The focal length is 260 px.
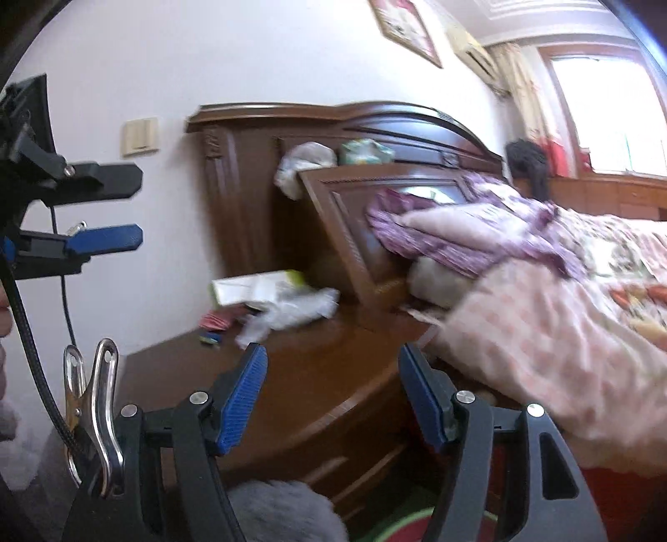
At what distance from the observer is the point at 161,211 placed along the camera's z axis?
1.441ft

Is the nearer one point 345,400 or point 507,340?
point 345,400

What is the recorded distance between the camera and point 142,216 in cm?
41.4

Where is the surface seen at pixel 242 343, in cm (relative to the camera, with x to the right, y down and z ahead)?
(-14.0, 9.8, 37.1)

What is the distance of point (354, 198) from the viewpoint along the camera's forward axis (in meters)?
0.565

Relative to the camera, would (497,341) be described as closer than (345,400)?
No

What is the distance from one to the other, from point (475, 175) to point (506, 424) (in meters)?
1.281

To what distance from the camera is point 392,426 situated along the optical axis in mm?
350

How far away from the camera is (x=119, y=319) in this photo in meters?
0.399

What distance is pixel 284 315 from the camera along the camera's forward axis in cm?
42.4

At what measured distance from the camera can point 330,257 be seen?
1.677 ft

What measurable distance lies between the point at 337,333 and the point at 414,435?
0.858ft

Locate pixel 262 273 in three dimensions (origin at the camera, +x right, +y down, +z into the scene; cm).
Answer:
(-16.0, -1.5, 57.1)

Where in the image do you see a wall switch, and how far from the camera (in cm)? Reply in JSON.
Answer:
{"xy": [139, 136], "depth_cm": 36.6}

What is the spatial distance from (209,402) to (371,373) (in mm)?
224

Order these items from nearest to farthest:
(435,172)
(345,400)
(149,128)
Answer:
1. (345,400)
2. (149,128)
3. (435,172)

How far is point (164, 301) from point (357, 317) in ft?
1.331

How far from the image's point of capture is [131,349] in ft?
1.372
